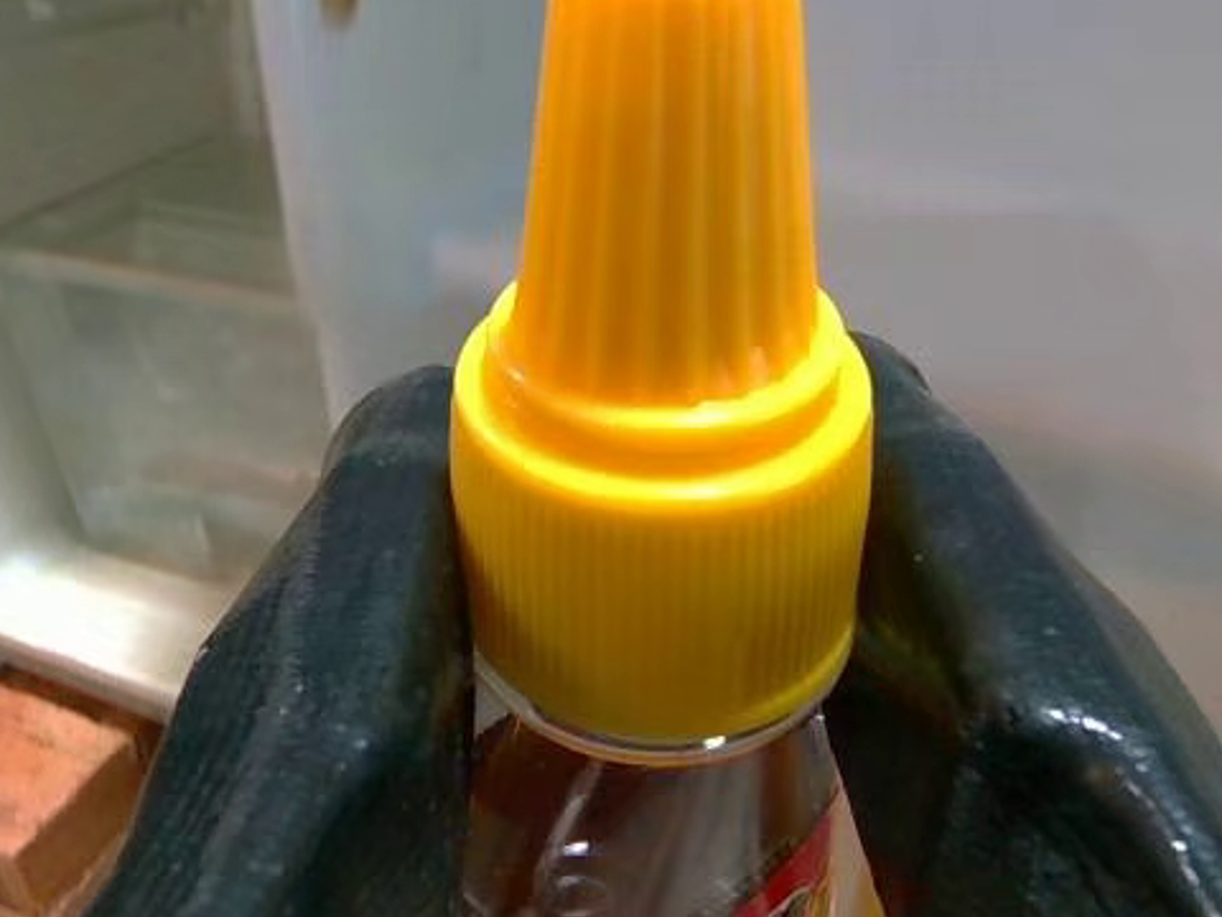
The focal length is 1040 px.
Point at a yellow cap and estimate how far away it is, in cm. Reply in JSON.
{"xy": [663, 385], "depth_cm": 5.9}
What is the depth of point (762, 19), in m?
0.057
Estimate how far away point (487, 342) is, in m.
0.068
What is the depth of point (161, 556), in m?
0.672
